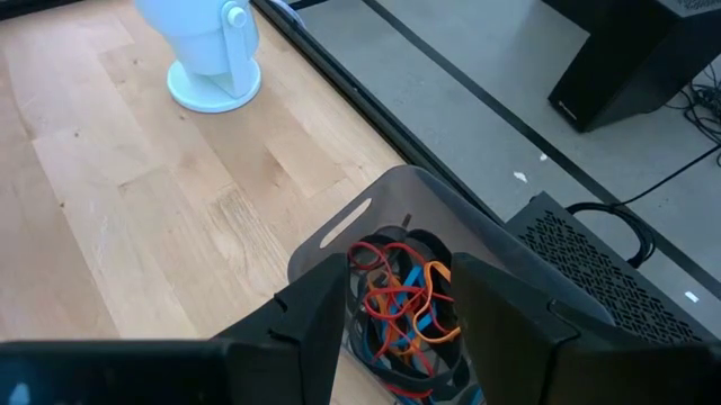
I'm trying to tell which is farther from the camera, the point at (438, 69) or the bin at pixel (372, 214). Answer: point at (438, 69)
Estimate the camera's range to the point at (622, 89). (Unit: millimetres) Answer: 1433
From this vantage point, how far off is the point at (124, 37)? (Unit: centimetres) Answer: 44.6
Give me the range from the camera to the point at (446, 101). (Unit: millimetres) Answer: 1675
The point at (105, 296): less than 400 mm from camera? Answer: yes
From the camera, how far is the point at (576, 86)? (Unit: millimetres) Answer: 1590
